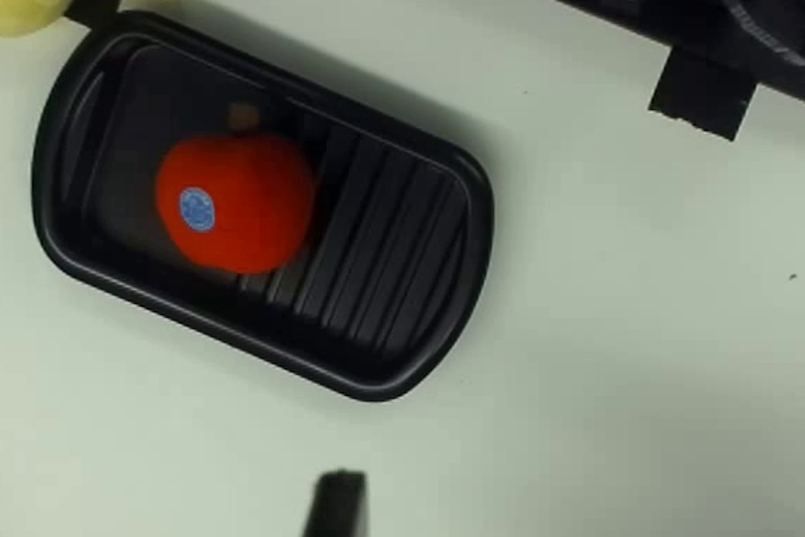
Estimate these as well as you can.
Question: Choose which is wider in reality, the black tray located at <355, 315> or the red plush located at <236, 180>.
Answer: The black tray.

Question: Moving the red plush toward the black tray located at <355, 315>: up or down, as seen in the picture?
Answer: Down.

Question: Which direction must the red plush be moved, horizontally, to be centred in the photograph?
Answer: Right.

